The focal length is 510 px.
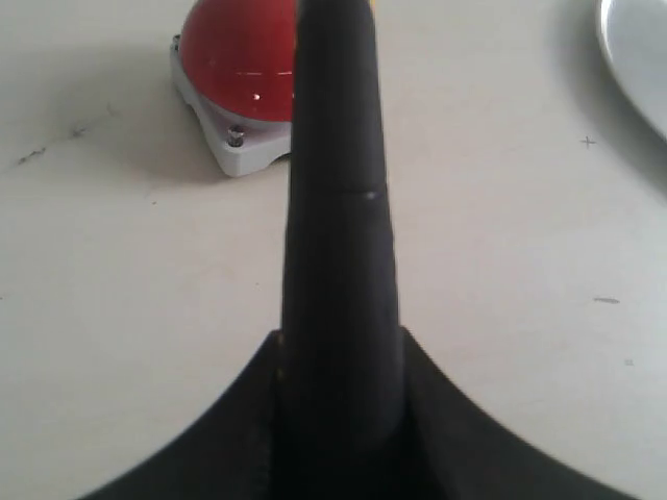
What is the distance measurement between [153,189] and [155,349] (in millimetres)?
84

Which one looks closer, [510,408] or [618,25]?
[510,408]

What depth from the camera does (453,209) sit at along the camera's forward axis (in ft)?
0.932

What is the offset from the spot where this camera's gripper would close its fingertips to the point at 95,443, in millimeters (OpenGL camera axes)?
(-95, -54, -86)

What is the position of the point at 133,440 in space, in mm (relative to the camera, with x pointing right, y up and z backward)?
(-79, -85, -207)

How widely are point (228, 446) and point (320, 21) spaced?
0.266 feet

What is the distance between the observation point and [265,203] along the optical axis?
0.270 metres

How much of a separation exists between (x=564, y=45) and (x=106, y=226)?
323 millimetres

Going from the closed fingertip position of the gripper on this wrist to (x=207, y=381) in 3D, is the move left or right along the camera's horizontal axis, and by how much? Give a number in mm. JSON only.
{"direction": "left", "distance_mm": 55}

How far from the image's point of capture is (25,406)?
0.683 feet

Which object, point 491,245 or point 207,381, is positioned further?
point 491,245

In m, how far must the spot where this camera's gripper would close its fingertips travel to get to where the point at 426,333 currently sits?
0.136

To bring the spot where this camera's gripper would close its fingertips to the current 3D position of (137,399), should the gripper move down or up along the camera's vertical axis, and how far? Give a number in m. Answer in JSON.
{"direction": "down", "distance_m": 0.040}

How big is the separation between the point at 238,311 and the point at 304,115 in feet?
0.518

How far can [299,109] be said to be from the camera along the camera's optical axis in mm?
100

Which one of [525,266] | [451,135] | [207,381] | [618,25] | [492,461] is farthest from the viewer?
[618,25]

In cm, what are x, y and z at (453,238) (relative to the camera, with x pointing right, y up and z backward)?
(6.5, -0.6, -27.5)

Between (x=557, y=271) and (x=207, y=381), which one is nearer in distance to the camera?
(x=207, y=381)

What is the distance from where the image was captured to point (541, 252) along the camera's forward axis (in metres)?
0.278

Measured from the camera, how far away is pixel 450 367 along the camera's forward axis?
0.240m

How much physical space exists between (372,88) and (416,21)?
11.14 inches

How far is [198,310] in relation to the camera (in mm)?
237

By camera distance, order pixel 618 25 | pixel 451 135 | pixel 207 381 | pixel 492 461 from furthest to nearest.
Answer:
pixel 618 25 > pixel 451 135 > pixel 207 381 > pixel 492 461

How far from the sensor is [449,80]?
33.3 cm

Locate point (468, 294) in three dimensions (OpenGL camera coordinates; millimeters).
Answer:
(69, -34, -260)

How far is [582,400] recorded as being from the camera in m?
0.241

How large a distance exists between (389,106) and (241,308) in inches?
6.13
